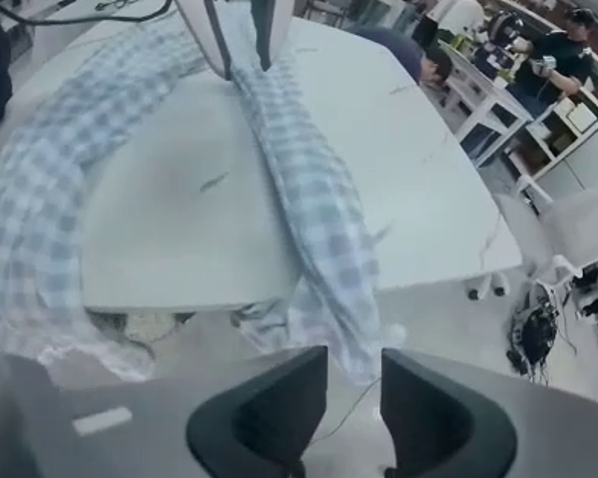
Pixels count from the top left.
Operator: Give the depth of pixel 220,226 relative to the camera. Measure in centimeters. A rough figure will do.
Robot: About 17 centimeters.
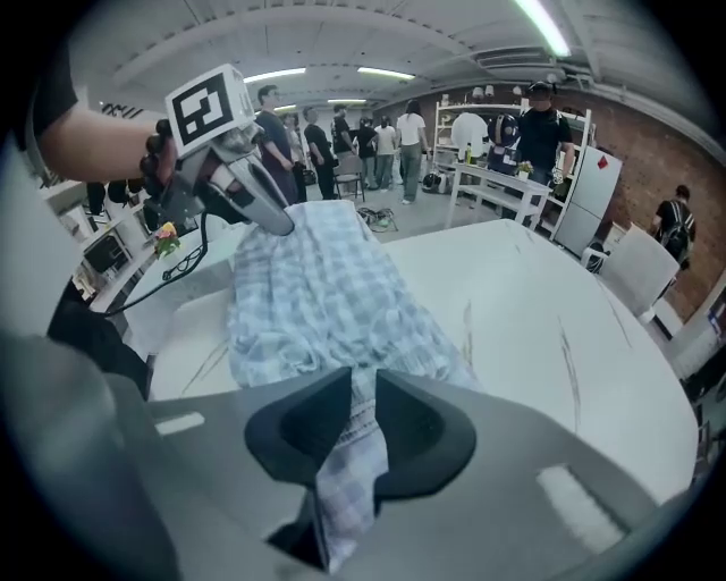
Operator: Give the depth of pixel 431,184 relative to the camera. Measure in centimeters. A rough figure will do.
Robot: About 313 centimeters.
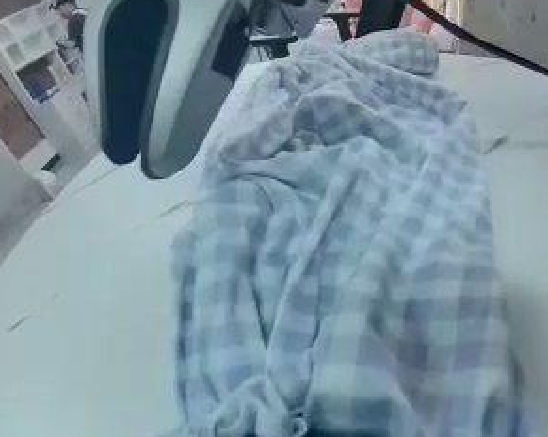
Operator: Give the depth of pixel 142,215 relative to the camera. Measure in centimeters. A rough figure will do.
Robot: About 26 centimeters.
